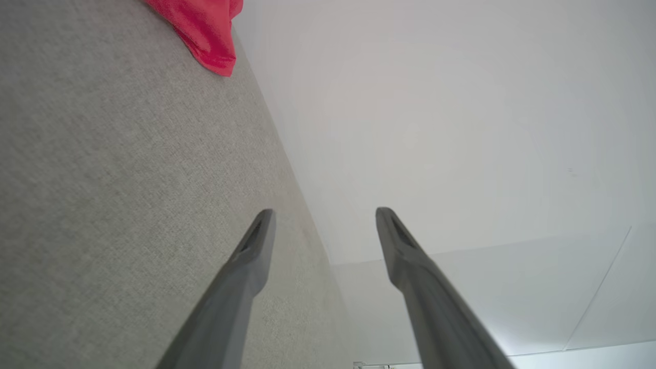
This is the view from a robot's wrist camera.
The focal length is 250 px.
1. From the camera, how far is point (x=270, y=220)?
9.9 cm
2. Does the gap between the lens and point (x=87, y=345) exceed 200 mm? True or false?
false
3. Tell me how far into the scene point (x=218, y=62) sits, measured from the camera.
24.1 cm
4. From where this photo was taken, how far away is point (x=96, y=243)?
12.8 cm
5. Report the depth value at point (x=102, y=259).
12.9 cm
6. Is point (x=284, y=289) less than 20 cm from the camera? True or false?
false
